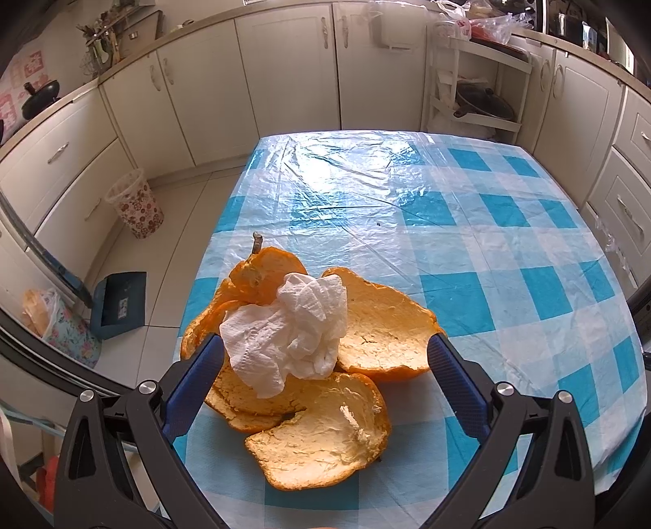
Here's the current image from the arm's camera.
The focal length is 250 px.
[INFO] distance from camera to the cream kitchen cabinets near (x=285, y=73): 31 inches.
[INFO] the small flower-patterned wastebasket near (x=136, y=204) z distance from camera: 32 inches.
[INFO] closest between the blue-and-white checked plastic tablecloth near (x=488, y=252) and the crumpled white paper towel near (x=293, y=334): The crumpled white paper towel.
[INFO] depth of the spot at (x=483, y=326): 6 inches.
[INFO] the spot at (x=349, y=251) depth: 8 inches.
[INFO] the spot at (x=506, y=276) observed depth: 7 inches.
